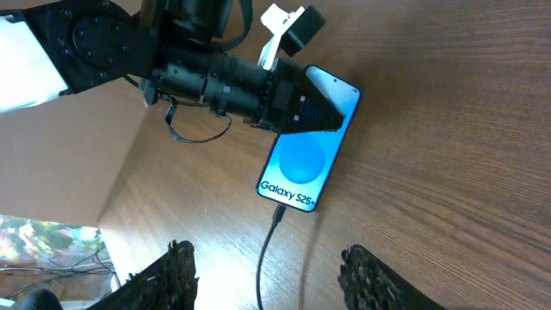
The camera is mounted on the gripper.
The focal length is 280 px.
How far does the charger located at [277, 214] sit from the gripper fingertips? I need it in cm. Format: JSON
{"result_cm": 27.4}
